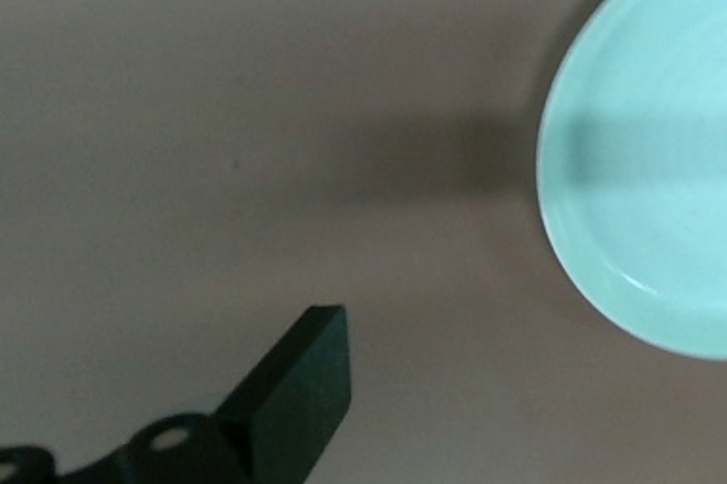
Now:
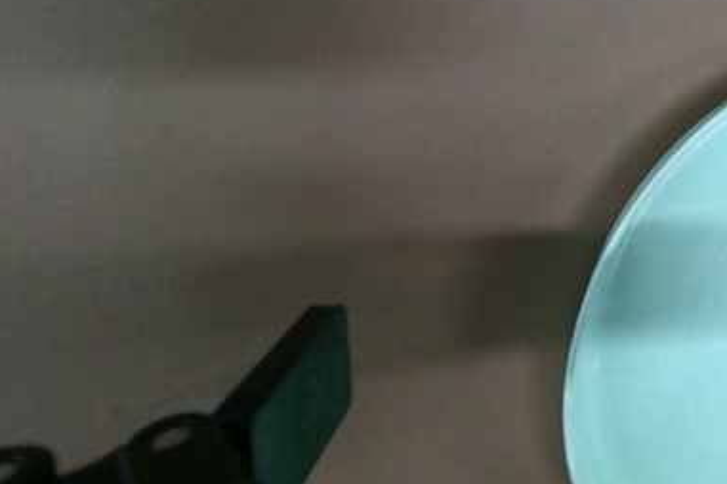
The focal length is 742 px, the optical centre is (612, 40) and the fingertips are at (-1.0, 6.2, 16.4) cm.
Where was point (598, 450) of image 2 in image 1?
[589, 248]
